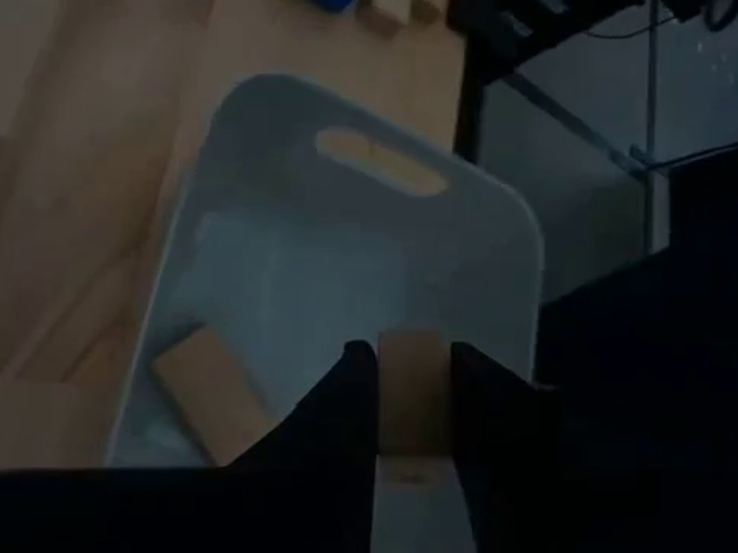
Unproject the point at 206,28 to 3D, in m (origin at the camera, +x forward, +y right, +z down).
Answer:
(0.223, -0.073, -0.111)

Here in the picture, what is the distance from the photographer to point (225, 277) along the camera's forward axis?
21.3 centimetres

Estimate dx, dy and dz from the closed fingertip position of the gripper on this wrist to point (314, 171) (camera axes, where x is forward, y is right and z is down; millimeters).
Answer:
(92, -32, -63)

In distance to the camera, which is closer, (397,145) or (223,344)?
(397,145)

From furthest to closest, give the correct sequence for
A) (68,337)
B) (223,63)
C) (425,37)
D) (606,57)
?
(606,57) → (425,37) → (223,63) → (68,337)

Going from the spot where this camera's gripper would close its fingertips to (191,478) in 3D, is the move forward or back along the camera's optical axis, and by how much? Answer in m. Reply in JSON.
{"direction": "back", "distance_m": 0.075}

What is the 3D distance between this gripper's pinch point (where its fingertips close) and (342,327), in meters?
0.134

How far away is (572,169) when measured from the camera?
1.773m

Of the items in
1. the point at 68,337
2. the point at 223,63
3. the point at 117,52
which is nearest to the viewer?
the point at 68,337

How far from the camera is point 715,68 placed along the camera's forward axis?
2543 millimetres

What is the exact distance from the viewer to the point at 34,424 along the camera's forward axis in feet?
0.561

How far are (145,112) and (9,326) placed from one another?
96mm

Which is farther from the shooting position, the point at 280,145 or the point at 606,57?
the point at 606,57

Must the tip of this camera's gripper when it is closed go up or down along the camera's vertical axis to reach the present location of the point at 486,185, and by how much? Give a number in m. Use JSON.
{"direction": "up", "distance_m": 0.056}

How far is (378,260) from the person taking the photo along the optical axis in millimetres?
258

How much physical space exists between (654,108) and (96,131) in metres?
2.455

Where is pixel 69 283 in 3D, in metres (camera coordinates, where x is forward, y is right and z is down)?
(0.182, -0.110, 0.003)

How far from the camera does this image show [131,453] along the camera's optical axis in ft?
0.606

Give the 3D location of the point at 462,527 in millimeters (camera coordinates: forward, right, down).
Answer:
(196, 37, 100)

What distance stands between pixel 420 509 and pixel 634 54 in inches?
95.02

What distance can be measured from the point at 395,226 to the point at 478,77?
14.4 centimetres

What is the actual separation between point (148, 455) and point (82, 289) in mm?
67

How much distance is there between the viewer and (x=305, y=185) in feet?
0.693

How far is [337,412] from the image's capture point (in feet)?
0.231

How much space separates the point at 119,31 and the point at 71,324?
0.119 meters

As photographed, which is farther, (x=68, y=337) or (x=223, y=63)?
(x=223, y=63)

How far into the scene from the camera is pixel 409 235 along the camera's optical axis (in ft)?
0.817
